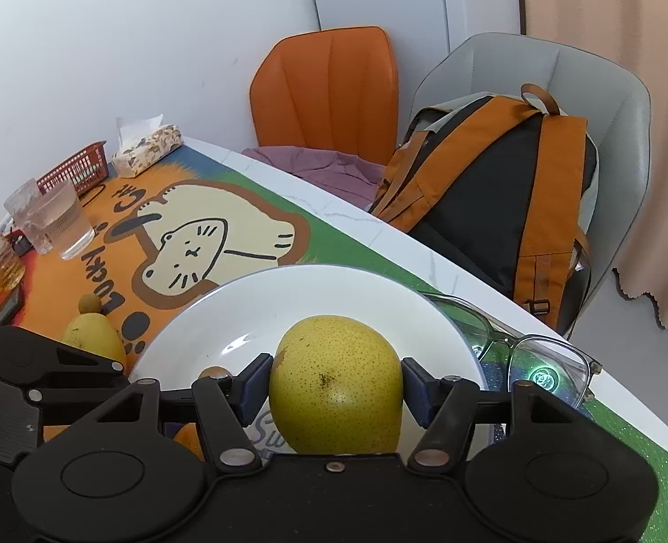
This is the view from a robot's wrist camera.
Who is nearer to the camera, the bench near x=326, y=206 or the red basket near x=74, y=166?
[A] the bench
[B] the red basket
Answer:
[A] the bench
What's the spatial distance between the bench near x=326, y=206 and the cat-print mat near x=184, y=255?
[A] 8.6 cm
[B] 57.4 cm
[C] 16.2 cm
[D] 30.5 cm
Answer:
[C] 16.2 cm
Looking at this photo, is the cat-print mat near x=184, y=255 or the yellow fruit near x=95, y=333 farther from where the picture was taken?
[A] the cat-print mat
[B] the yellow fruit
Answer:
[A] the cat-print mat
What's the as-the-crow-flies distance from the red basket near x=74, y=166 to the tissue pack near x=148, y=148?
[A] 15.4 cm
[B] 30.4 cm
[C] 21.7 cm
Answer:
[C] 21.7 cm
